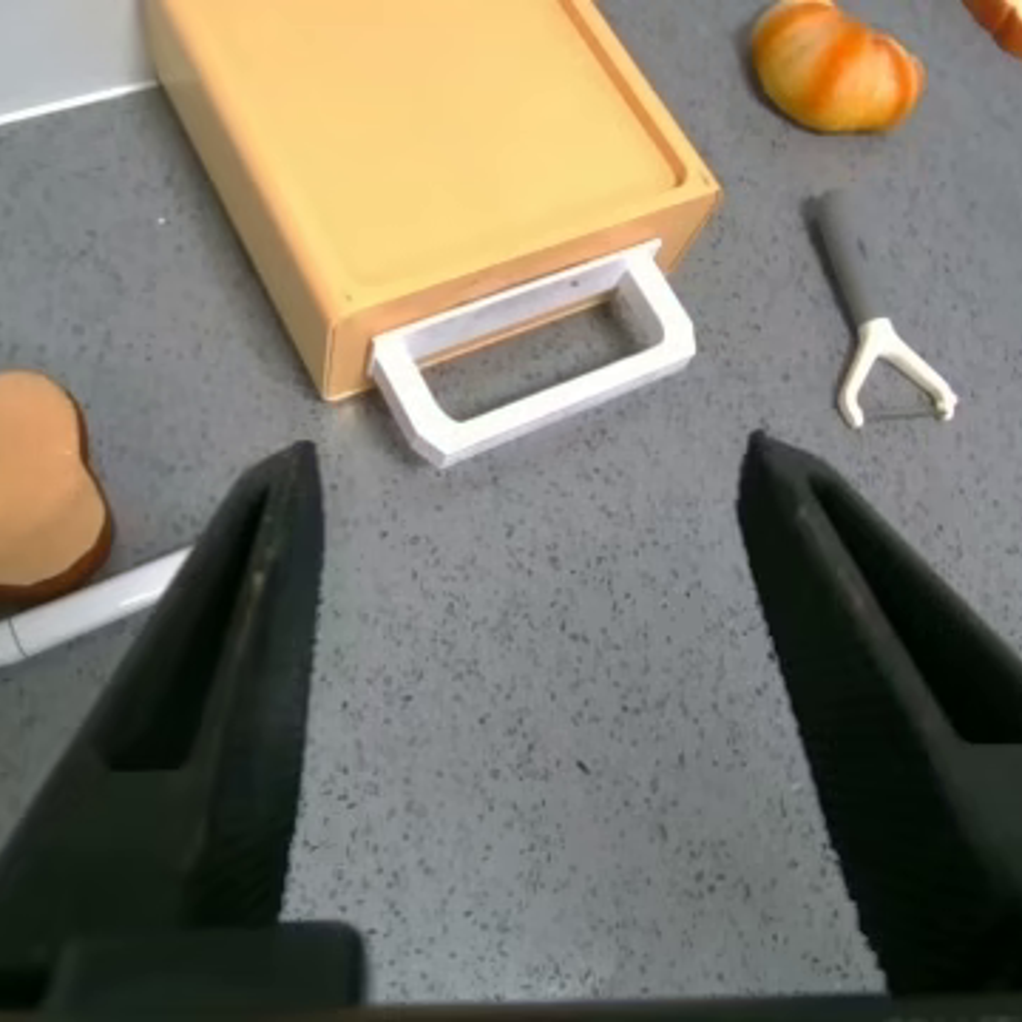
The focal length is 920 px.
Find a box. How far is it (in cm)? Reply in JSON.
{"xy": [418, 143], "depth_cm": 38.9}
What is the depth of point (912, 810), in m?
0.08
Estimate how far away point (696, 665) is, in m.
0.41
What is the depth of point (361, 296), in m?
0.35
